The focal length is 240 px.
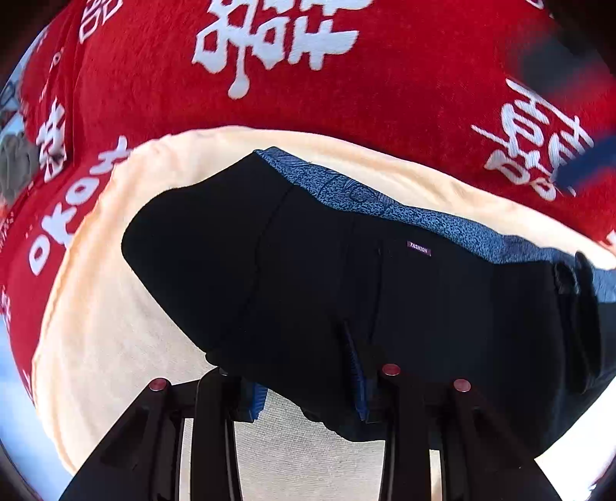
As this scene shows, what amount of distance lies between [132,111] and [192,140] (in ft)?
0.556

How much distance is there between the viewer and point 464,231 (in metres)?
0.186

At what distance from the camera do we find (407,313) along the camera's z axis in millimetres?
140

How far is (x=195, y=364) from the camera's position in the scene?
0.148 m

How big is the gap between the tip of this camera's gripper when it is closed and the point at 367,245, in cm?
7.0

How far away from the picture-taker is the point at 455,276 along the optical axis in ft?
0.534

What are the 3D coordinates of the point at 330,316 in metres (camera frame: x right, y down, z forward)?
(0.011, 0.029, 0.120)

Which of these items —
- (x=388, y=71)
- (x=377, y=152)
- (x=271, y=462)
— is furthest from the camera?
(x=377, y=152)

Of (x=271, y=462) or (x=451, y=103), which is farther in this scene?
(x=451, y=103)

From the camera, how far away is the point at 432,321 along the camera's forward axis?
0.457 ft

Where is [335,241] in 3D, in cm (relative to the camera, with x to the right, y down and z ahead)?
(1.8, -1.3, 15.9)

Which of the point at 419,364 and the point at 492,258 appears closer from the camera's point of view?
the point at 419,364

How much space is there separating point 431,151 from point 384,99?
8.0cm

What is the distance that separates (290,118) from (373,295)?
0.742 ft

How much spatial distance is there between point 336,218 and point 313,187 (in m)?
0.035

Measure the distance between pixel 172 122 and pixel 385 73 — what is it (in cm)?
30.1

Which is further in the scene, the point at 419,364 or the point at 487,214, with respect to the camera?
the point at 487,214

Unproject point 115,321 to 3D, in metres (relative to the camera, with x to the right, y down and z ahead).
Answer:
(-0.174, 0.054, 0.158)

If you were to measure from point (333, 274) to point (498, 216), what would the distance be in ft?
0.734

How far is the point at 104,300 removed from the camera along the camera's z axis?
0.166 metres

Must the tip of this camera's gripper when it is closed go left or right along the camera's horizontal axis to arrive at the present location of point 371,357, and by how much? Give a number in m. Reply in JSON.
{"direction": "right", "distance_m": 0.025}

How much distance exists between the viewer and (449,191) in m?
0.224

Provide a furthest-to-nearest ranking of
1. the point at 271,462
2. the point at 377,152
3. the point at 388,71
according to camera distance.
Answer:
1. the point at 377,152
2. the point at 388,71
3. the point at 271,462

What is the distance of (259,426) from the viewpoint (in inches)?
5.11

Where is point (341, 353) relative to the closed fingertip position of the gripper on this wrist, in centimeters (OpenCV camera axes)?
(1.5, 0.7, -2.9)

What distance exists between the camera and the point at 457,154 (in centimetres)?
21.7

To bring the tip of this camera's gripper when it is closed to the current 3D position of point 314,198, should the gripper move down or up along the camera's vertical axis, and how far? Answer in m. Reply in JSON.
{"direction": "up", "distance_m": 0.084}
